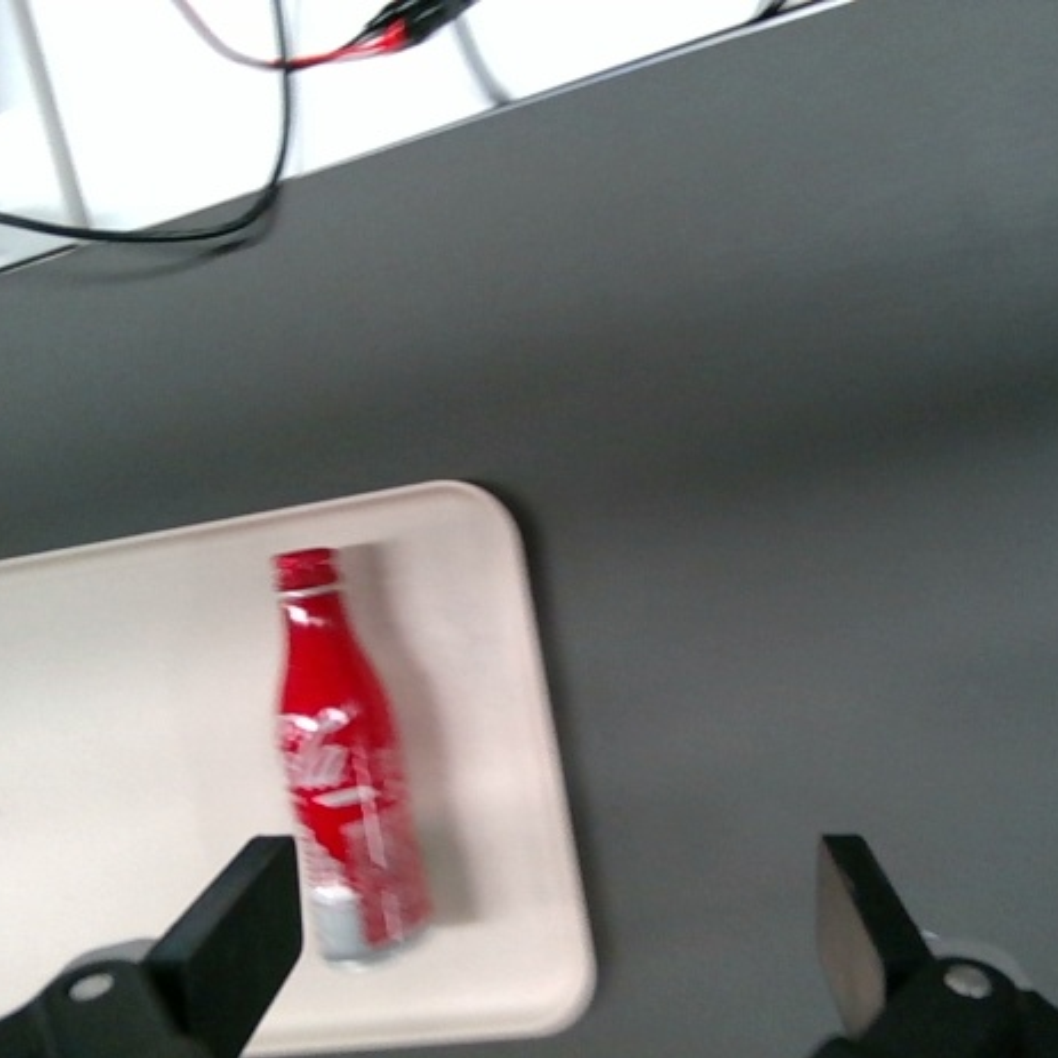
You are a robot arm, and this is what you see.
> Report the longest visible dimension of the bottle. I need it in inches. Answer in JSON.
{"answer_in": 7.4}
